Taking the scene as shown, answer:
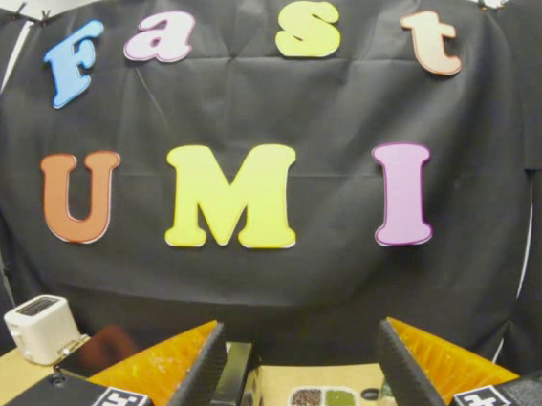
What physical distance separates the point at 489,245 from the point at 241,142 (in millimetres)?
782

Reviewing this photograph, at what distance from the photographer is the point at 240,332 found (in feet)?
2.56

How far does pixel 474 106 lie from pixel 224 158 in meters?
0.75

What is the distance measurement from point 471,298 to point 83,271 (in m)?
1.18

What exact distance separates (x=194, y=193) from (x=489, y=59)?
1056mm

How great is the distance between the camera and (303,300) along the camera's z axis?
2.518 feet

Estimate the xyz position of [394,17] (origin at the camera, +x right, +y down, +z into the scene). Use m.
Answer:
(0.386, -0.692, 0.760)

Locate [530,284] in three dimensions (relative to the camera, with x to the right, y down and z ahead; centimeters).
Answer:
(77.1, 27.7, 63.7)

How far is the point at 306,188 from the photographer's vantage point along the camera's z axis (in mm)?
780

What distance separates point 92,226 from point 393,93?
0.96 m

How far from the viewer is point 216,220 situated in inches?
31.16

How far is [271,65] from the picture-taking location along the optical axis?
2.563 feet

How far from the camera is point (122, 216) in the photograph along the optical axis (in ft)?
2.59

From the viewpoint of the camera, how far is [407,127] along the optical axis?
75.1 centimetres

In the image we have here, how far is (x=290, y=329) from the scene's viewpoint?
2.534 feet

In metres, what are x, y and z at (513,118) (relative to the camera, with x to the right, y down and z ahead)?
(0.753, -0.307, 0.697)

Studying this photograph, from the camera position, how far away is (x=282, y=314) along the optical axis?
2.533 feet

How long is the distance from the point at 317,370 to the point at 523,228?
766 millimetres
